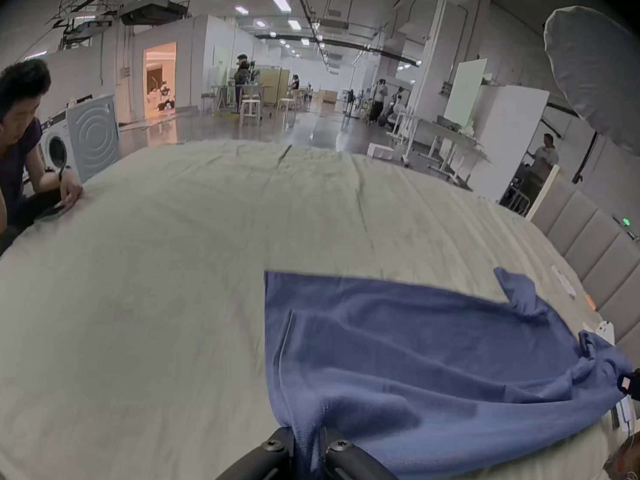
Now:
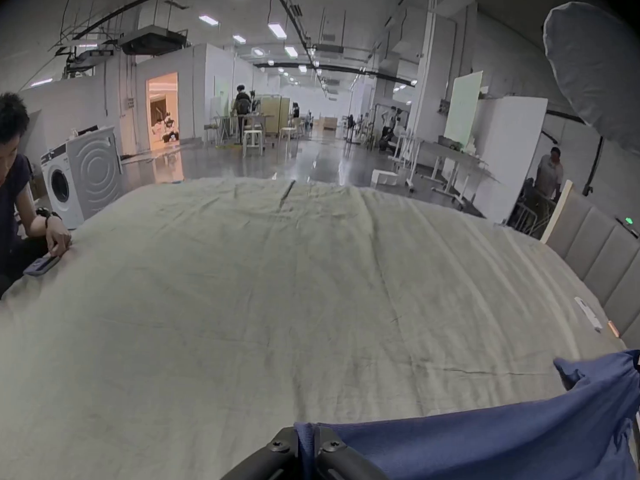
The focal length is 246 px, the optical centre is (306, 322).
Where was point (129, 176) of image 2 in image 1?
[123, 143]
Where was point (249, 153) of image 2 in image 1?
[245, 122]
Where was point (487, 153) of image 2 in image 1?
[484, 136]
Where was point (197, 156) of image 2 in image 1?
[193, 124]
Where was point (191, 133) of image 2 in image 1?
[187, 102]
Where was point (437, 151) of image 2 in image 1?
[436, 130]
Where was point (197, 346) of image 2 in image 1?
[208, 255]
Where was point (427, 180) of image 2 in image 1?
[423, 157]
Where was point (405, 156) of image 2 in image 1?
[403, 133]
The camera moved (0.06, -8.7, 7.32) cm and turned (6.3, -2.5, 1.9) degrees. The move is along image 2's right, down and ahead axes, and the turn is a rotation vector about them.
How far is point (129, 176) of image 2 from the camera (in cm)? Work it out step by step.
Match in image 1: (123, 143)
Lens distortion: too large to triangulate
Depth ≈ 306.4 cm
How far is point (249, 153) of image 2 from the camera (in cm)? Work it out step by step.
Match in image 1: (245, 122)
Lens distortion: too large to triangulate
Depth ≈ 371.0 cm
